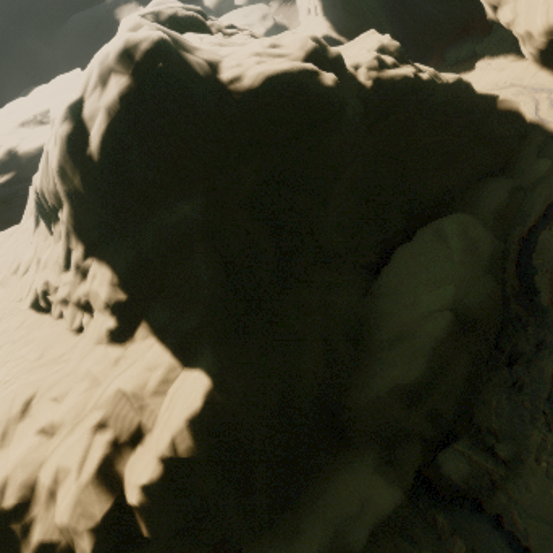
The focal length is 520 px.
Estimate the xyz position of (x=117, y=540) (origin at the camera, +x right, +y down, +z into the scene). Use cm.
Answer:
(-293, 495, 1088)

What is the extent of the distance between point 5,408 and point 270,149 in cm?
835

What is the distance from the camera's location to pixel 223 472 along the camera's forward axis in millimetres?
10738

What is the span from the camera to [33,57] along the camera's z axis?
235 ft

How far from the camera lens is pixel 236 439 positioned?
10.8 meters

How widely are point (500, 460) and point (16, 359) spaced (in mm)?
11746

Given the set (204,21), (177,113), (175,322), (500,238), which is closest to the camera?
(177,113)

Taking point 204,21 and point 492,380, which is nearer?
point 492,380

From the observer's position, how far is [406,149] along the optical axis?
57.0ft

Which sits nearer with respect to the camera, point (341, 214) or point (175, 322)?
point (175, 322)

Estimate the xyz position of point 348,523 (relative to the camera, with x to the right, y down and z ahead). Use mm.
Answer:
(1615, 5186, 11540)

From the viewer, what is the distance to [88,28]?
73.9 metres

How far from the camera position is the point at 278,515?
1203 cm

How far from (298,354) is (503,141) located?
1243 cm

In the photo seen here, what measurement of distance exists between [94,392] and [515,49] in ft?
86.1

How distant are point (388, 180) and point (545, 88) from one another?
11.5 meters

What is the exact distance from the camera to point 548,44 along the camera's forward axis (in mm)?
21280

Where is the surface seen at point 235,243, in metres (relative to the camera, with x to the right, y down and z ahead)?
(-0.91, -0.84, 12.38)

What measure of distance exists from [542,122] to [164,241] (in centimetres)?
1753

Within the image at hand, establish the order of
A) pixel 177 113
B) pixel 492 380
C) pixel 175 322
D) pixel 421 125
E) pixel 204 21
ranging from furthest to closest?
1. pixel 204 21
2. pixel 421 125
3. pixel 492 380
4. pixel 175 322
5. pixel 177 113

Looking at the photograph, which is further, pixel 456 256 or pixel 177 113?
pixel 456 256

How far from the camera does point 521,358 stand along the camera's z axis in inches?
495

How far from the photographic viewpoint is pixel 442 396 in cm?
1218
